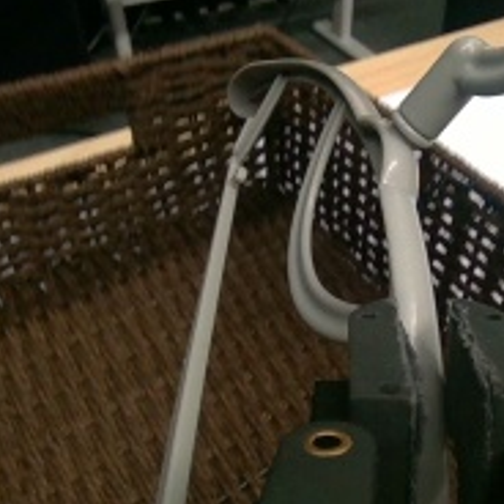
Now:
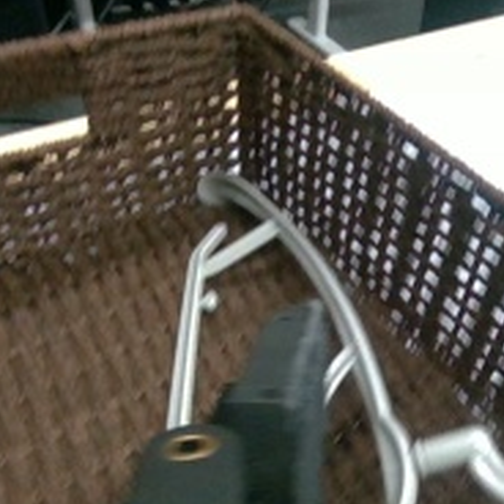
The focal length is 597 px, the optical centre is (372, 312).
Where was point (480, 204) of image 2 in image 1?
[476, 197]
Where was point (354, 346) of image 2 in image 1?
hidden
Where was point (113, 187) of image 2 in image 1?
[154, 192]
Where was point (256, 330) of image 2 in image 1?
[283, 316]
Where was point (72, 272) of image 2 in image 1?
[120, 269]
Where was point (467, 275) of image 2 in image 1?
[468, 262]
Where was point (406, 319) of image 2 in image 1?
hidden
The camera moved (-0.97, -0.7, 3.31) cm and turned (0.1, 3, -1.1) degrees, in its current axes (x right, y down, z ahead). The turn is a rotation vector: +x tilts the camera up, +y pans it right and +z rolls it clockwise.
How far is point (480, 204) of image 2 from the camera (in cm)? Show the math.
Same point in image 1: (476, 197)
Lens distortion: small
With the camera's turn undone = (476, 197) rotated by (-0.1, -3, 1.1) degrees = (446, 201)
Shift in x = 446 − 480 = -34 px
Pixels from centre = 446 − 372 = 74 px
Depth = (focal length × move right − pixels from centre × move ahead) / shift = (597 × (-0.97) − 74 × 3.31) / (-34) = (-579.09 − 244.94) / (-34) = -824.03 / (-34) = 24.2 cm
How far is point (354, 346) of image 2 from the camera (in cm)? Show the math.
Same point in image 1: hidden, so can't triangulate
Estimated depth ≈ 30.9 cm
